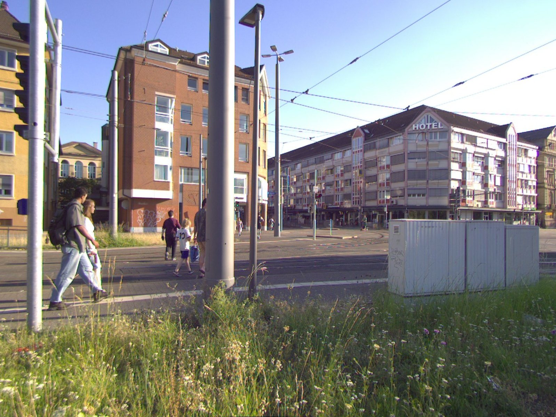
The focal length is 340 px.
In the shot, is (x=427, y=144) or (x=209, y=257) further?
(x=427, y=144)

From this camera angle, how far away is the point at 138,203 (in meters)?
33.0

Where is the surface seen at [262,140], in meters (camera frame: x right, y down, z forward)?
(-2.02, -8.24, 43.47)

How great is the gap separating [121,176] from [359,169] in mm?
47726

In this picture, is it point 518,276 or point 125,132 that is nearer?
point 518,276

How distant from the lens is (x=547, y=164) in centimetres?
7774

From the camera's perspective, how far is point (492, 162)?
223ft

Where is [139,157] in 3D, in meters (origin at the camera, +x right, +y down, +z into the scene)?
(-13.27, -4.65, 32.21)

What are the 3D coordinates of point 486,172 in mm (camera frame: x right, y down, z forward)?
(37803, -6218, 63874)

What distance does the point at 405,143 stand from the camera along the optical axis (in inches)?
2334

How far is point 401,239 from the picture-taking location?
5.07 m

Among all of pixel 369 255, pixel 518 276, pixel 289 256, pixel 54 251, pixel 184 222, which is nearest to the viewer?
pixel 54 251

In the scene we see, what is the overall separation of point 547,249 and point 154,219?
30.4 m

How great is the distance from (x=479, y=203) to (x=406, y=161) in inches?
649

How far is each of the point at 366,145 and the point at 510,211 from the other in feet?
100

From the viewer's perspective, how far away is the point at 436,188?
57.8 metres

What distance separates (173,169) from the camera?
3494cm

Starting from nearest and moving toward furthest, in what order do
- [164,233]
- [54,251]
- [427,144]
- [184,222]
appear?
[54,251]
[184,222]
[164,233]
[427,144]

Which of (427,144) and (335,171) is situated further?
(335,171)

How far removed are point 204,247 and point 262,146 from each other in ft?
131

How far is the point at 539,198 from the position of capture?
75900 millimetres

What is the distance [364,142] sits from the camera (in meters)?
68.1

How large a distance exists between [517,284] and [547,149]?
298 feet
